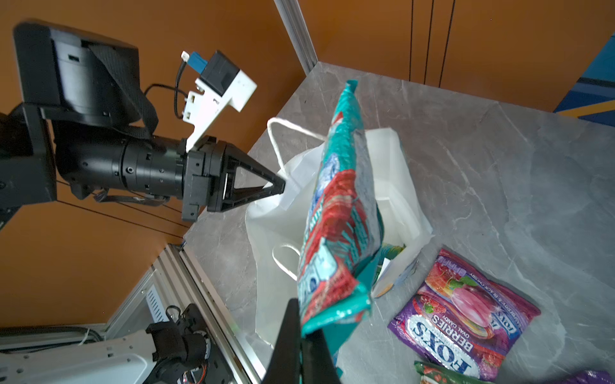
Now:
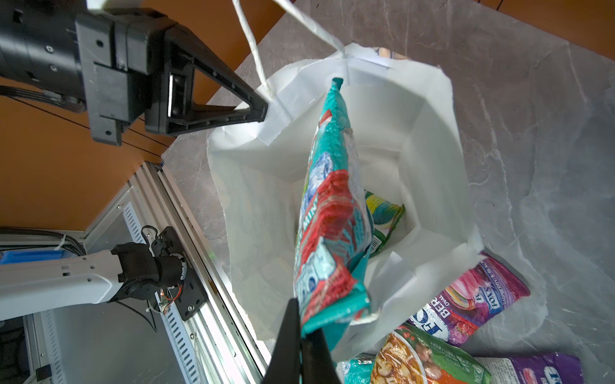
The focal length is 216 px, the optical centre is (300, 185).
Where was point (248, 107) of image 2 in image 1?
[272, 185]
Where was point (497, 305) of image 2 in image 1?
[513, 329]
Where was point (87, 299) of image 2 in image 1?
[125, 381]
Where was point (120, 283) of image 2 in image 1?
[154, 362]
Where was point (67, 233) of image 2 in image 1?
[90, 327]
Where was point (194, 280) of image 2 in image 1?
[218, 358]
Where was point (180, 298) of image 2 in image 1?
[205, 381]
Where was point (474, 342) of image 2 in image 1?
[506, 375]
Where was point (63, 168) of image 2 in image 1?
[99, 259]
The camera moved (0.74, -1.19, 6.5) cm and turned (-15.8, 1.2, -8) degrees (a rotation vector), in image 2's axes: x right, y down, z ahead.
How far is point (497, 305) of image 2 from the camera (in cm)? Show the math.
Match in image 1: (513, 329)
Lens distortion: small, but non-square pixels can throw off triangulation
Estimated depth ≈ 28.1 cm
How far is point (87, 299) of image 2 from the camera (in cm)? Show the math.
Match in image 1: (125, 381)
Lens distortion: small, but non-square pixels can throw off triangulation
Estimated depth ≈ 31.7 cm
